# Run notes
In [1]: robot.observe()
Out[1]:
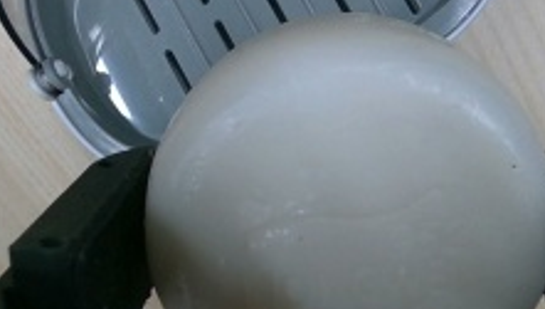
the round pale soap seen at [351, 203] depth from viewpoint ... 7.5 centimetres
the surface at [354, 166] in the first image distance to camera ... 7.3 centimetres
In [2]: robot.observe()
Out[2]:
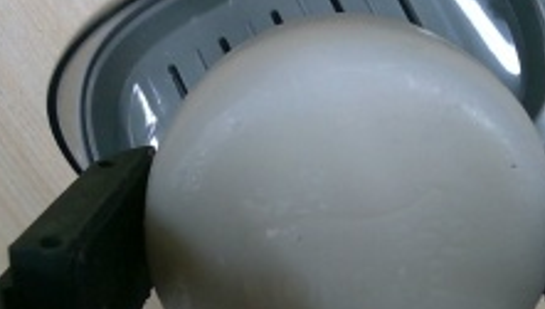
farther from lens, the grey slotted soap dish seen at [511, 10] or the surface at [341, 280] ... the grey slotted soap dish seen at [511, 10]
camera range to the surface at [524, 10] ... 16.3 centimetres
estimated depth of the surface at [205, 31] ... 16.5 centimetres
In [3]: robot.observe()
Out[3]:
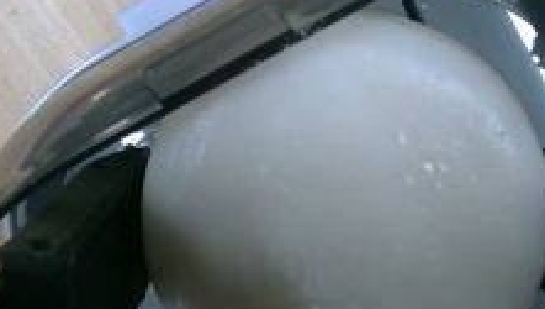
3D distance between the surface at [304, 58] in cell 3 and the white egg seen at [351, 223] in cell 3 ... 2.4 centimetres
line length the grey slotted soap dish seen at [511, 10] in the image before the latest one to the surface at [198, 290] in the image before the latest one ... 13.7 centimetres
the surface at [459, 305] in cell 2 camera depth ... 7.9 centimetres
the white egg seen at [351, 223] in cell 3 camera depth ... 7.5 centimetres
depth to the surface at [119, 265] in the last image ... 8.0 centimetres
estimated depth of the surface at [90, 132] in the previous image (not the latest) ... 16.7 centimetres
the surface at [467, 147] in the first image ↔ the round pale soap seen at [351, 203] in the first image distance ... 1.8 centimetres
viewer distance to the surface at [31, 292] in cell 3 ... 6.6 centimetres
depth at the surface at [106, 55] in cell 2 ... 16.2 centimetres
